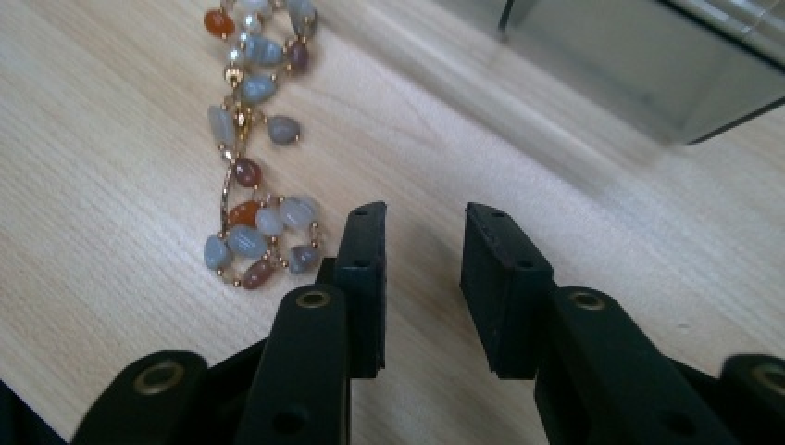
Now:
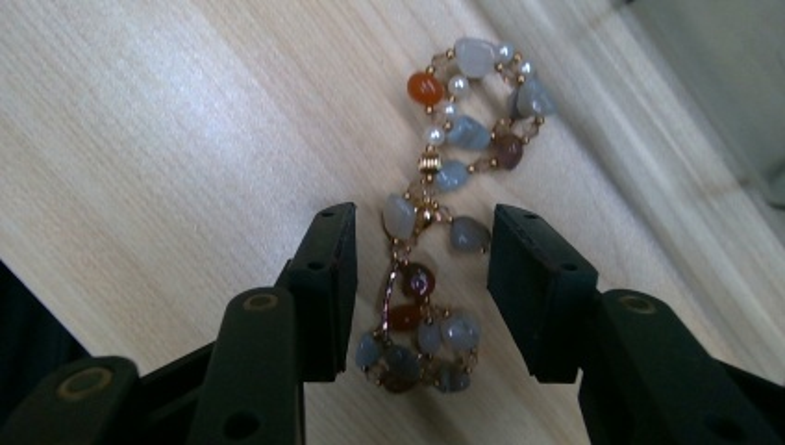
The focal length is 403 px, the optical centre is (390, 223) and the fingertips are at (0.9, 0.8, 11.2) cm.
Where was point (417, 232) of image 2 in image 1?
[242, 139]
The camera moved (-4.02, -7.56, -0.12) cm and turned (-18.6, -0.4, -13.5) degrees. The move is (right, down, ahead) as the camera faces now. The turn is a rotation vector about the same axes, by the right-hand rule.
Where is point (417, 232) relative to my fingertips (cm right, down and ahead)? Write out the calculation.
Same point in image 1: (242, 139)
Lens distortion: small
With the camera's turn undone = (242, 139) rotated by (18.6, 0.4, 13.5) degrees = (267, -51)
Shift in y = -51 - 232 = -283 px
Pixels from centre = -51 - 223 = -274 px
Depth = (focal length · move down - pixels from centre · move ahead) / shift = (403 · (-7.56) - (-274) · (-0.12)) / (-283) = (-3046.68 - 32.88) / (-283) = -3079.56 / (-283) = 10.9 cm
Right of the camera = (x - centre x) · depth / focal length = (417 - 390) · 10.9 / 403 = 0.7 cm
Down from the camera = (y - centre y) · depth / focal length = (232 - 223) · 10.9 / 403 = 0.2 cm
Offset = (right, down, depth) - fingertips = (0.7, 0.2, 10.9) - (0.9, 0.8, 11.2) = (-0.2, -0.6, -0.3) cm
Between the fingers? yes
